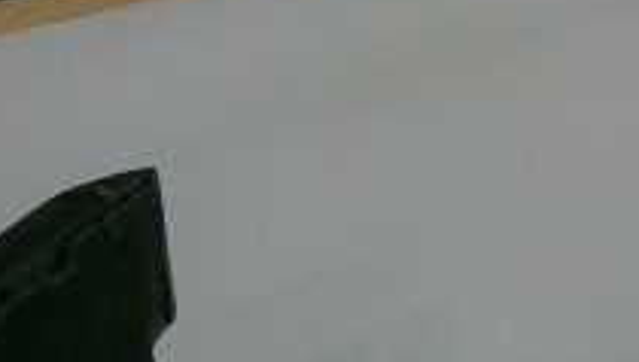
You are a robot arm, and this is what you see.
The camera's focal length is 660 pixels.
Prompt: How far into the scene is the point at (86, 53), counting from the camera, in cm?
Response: That's 36.1 centimeters.

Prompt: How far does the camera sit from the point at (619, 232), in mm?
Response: It's 221 millimeters away.

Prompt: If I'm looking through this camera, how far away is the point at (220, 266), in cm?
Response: About 23.8 centimeters.

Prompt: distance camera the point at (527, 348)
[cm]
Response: It's 19.4 centimeters away.

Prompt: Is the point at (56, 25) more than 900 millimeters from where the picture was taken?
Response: No.

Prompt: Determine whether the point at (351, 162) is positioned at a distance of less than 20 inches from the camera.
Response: Yes.

